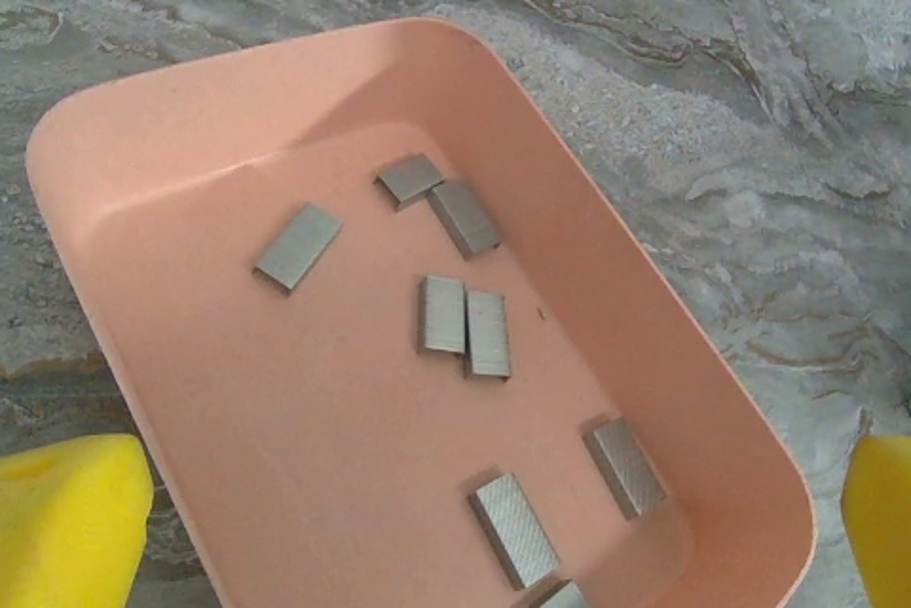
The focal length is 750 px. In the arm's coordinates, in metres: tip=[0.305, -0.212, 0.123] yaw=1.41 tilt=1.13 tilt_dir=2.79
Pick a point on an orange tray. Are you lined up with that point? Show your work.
Orange tray: at (321, 453)
Where the gripper would land if it went straight down: (334, 605)
Offset right in the image ≈ -0.009 m
Offset up in the image ≈ 0.034 m
Image right, in the arm's axes = (cos(yaw), sin(yaw)) = (cos(1.41), sin(1.41)) = (0.160, 0.987)
Image up, in the arm's axes = (-sin(yaw), cos(yaw)) = (-0.987, 0.160)
Move = offset right * image right + offset up * image up = -0.009 * (0.160, 0.987) + 0.034 * (-0.987, 0.160) = (-0.035, -0.003) m
New position = tip + move = (0.305, -0.212) + (-0.035, -0.003) = (0.270, -0.215) m
Length of the move = sqrt((-0.035)^2 + (-0.003)^2) = 0.035 m
Lined up (within 0.02 m)? 0.035 >= 0.02, so no
